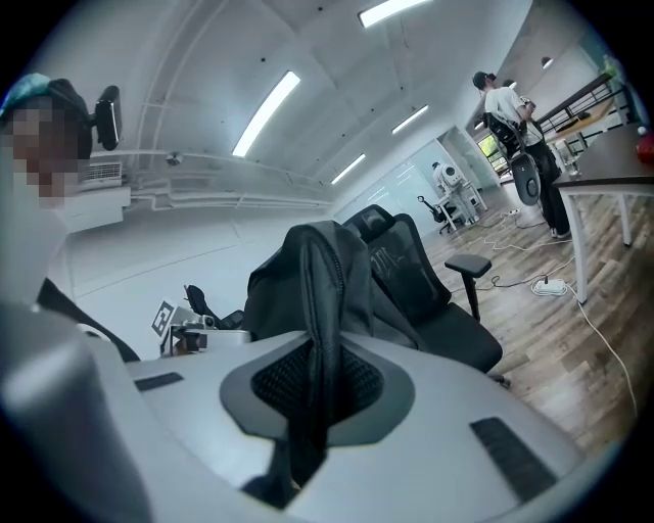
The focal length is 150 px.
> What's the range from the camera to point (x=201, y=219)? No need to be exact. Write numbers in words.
Two hundred twenty centimetres
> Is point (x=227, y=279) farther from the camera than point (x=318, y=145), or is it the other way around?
Point (x=318, y=145)
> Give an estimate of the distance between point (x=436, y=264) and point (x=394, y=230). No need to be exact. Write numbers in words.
Two hundred fifteen centimetres
